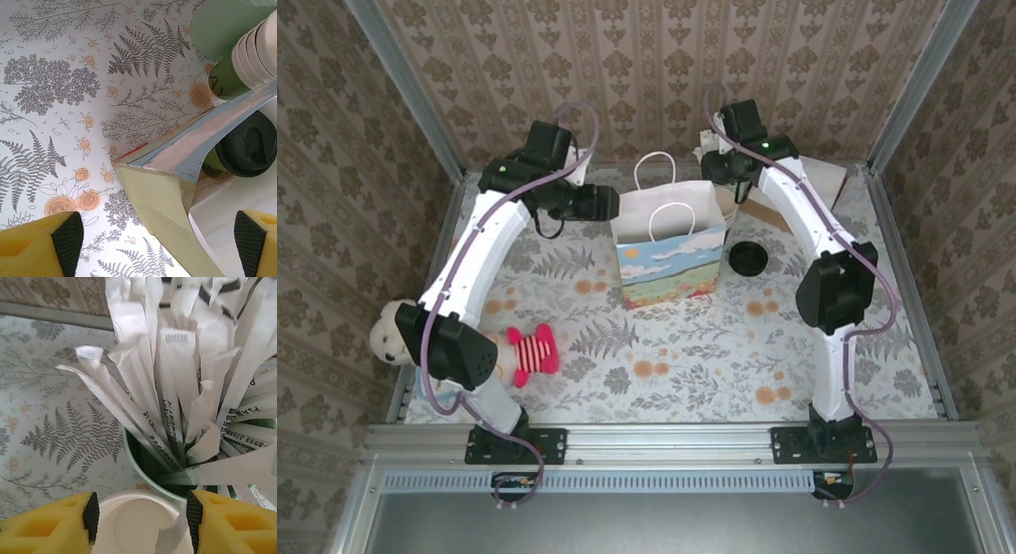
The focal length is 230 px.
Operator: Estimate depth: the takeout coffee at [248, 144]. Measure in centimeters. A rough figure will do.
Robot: 26cm
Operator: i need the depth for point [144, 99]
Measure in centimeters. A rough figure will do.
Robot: 37cm
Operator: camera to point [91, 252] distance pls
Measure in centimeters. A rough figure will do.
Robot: 33cm
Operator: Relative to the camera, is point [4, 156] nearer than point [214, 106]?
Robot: yes
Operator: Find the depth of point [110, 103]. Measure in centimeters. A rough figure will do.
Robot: 36cm
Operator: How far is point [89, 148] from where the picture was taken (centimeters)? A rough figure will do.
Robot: 34cm
